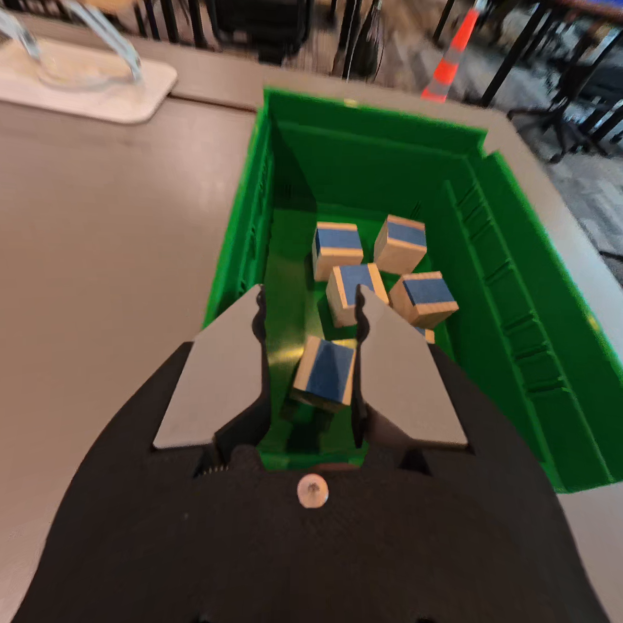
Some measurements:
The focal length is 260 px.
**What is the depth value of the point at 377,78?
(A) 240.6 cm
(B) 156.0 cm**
A

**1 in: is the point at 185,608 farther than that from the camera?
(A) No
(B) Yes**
B

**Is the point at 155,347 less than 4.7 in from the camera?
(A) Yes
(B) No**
B

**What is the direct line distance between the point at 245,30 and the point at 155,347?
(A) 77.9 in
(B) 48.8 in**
A

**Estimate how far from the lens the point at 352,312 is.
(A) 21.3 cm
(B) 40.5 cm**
A

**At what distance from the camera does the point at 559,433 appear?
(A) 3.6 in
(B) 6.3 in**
B

